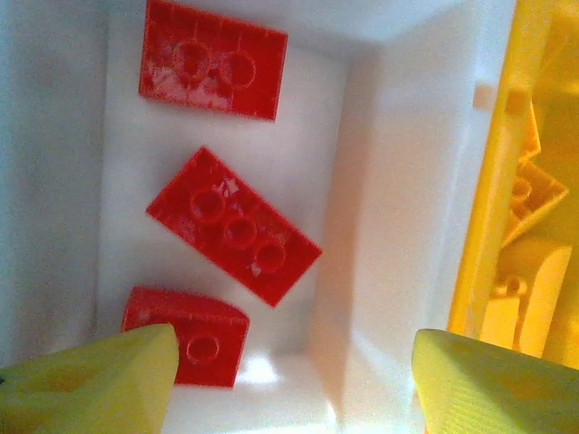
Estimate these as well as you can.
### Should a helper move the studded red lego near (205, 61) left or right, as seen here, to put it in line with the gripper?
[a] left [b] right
[b] right

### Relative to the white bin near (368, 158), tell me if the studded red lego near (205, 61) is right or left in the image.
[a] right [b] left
[b] left

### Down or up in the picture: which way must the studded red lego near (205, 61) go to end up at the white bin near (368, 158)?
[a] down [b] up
[a] down

